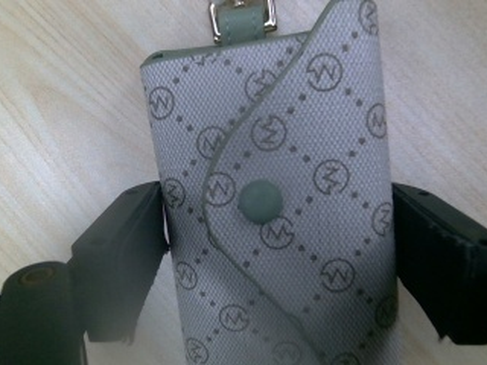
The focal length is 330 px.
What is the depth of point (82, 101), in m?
0.112
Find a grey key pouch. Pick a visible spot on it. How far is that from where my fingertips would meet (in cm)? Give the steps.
Where the fingertips would meet: pixel (269, 201), depth ≈ 11.2 cm
Grey key pouch: pixel (279, 206), depth ≈ 8.0 cm
Forward = object depth - fingertip depth = 8.0 - 11.2 = -3.2 cm
Right of the fingertips ≈ 0.0 cm
Down from the fingertips ≈ -0.1 cm
Distance = sqrt(forward^2 + right^2 + down^2) = sqrt((-3.2)^2 + 0.0^2 + (-0.1)^2) = 3.2 cm
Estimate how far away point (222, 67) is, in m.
0.083
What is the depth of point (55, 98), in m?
0.114
